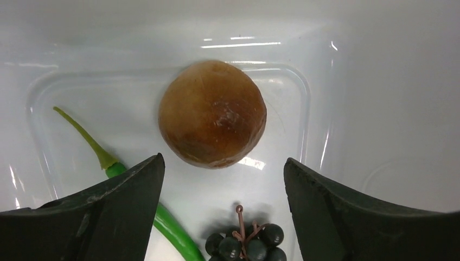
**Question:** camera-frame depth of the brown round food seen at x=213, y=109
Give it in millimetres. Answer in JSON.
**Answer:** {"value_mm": 133}

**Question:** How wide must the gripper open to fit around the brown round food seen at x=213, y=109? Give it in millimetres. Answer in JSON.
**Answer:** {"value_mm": 69}

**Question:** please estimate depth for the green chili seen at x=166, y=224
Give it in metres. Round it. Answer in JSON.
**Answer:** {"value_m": 0.19}

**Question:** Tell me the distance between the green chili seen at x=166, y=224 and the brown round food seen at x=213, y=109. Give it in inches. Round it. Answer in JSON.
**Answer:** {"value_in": 4}

